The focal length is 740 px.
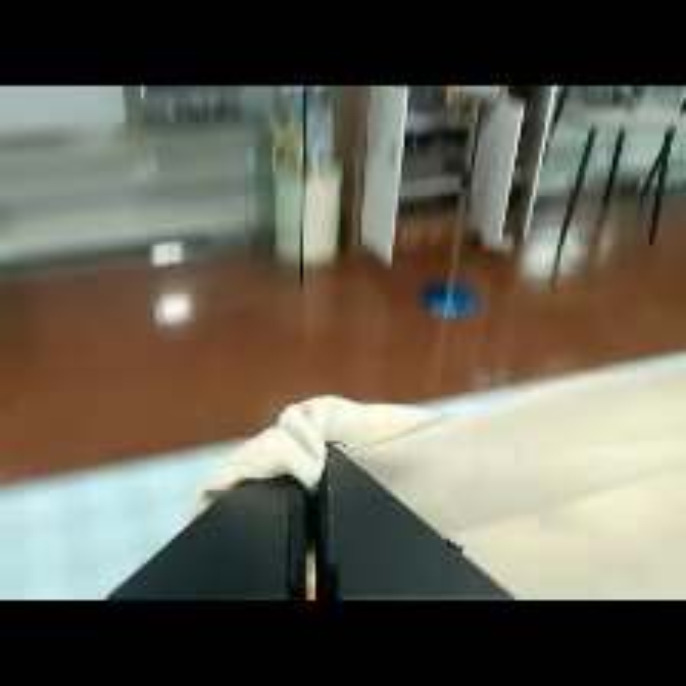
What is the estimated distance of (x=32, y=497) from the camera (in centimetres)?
92.5

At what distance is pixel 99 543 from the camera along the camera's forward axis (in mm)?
868

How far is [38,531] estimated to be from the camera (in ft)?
2.885

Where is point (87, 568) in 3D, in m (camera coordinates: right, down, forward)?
(-0.264, 0.243, 0.838)

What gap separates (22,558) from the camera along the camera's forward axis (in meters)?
0.843

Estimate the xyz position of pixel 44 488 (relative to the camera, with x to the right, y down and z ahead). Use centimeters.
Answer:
(-35.2, 17.1, 94.1)

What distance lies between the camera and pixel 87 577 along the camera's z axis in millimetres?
825

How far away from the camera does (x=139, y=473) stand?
97.5cm

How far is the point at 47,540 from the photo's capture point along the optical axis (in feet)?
2.851

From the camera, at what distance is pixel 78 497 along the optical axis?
93.1 cm

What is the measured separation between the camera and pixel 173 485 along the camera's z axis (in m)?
0.957
